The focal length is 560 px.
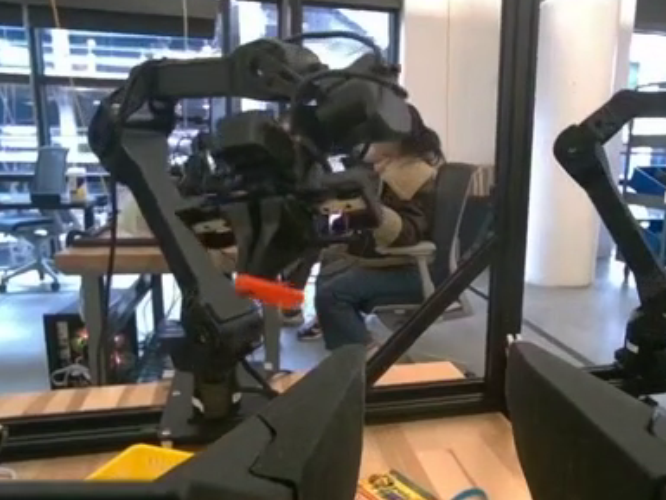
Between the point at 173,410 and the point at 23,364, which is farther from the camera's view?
the point at 23,364

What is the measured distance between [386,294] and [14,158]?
304.4cm

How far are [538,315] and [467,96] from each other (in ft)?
5.787

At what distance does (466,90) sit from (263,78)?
397.5cm

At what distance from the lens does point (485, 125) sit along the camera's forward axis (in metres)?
4.263

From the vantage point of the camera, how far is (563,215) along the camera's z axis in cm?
397.6

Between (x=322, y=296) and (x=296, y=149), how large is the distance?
5.992ft

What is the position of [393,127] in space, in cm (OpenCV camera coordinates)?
(5.4, -10.8, 49.4)

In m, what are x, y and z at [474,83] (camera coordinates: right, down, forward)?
(1.082, -1.259, 4.207)

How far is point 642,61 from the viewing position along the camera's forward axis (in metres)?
4.388

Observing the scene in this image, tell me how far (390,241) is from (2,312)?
9.807ft

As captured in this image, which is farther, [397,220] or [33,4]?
[33,4]

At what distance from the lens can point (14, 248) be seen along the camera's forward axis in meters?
4.198

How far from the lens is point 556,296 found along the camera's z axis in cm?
397.3

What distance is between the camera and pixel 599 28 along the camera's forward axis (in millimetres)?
3869

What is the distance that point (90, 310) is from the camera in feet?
6.611

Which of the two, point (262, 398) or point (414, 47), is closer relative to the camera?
point (262, 398)

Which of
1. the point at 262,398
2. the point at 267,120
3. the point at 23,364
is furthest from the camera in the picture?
the point at 23,364

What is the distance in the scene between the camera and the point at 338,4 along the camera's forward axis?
426.0 centimetres

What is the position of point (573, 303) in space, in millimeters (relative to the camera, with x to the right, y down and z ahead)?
(1709, 381, 3816)

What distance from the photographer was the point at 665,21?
170.55 inches

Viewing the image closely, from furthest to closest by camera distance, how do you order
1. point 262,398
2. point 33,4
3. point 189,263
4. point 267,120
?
point 33,4 → point 262,398 → point 189,263 → point 267,120

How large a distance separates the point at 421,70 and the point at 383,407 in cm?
388.3
